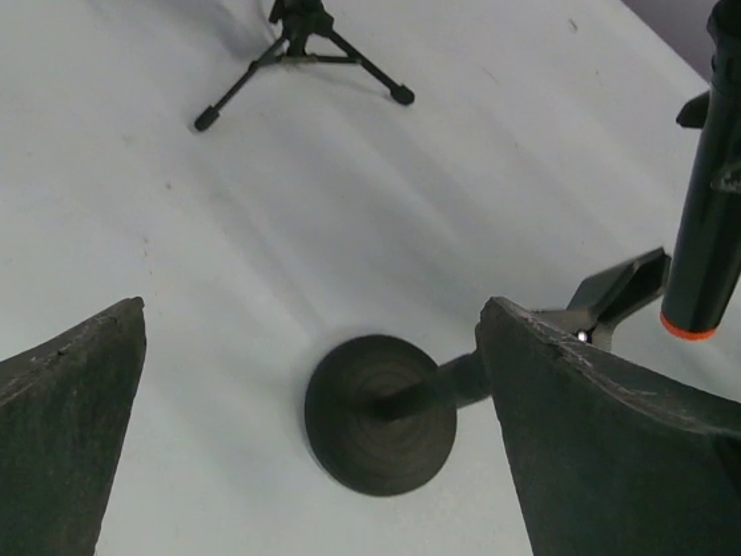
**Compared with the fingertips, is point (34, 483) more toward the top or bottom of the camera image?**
Bottom.

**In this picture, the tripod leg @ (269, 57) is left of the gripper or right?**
Left.

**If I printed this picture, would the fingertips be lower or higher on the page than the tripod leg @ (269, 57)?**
Lower.

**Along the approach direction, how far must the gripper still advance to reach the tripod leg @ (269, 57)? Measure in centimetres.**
Roughly 34.6 cm.

